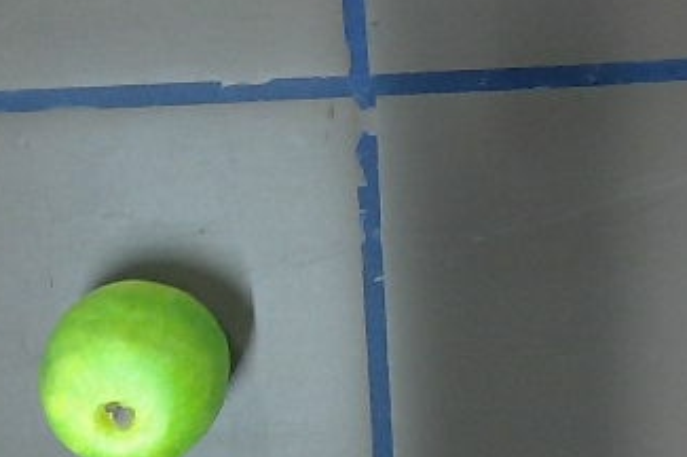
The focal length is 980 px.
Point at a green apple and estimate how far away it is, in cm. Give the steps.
Position in the image: (134, 377)
Edges: (46, 357), (224, 393)
Apparent size = sqrt((224 - 46)^2 + (393 - 357)^2) = 182 px
Physical size ≈ 7.5 cm
Distance from the camera = focal length * physical size / apparent size = 980 * 7.5 / 182 = 40.4 cm
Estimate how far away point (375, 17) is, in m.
0.436
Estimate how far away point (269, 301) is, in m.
0.464
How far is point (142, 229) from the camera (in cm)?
45.7
